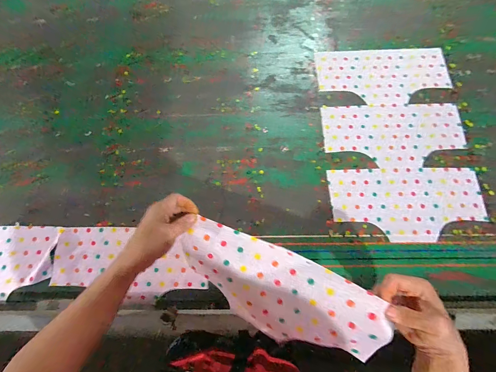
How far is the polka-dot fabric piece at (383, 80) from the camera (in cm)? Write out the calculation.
Opposite edges: (317, 80), (449, 75)
Real span ≈ 33.7 cm
Apparent span = √((449 - 317)² + (80 - 75)²) = 132 px
Focal length ≈ 270 px
Depth = focal length · real span / apparent span = 270 · 33.7 / 132 = 68.9 cm
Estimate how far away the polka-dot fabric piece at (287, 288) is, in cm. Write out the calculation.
Opposite edges: (179, 241), (387, 344)
Real span ≈ 37.1 cm
Apparent span = √((387 - 179)² + (344 - 241)²) = 232 px
Depth = focal length · real span / apparent span = 270 · 37.1 / 232 = 43.2 cm
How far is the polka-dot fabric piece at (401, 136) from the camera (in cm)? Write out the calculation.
Opposite edges: (323, 139), (464, 135)
Real span ≈ 33.4 cm
Apparent span = √((464 - 323)² + (139 - 135)²) = 141 px
Depth = focal length · real span / apparent span = 270 · 33.4 / 141 = 64.0 cm
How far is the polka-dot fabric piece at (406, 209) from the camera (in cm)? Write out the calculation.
Opposite edges: (331, 206), (485, 204)
Real span ≈ 33.6 cm
Apparent span = √((485 - 331)² + (206 - 204)²) = 154 px
Depth = focal length · real span / apparent span = 270 · 33.6 / 154 = 58.9 cm
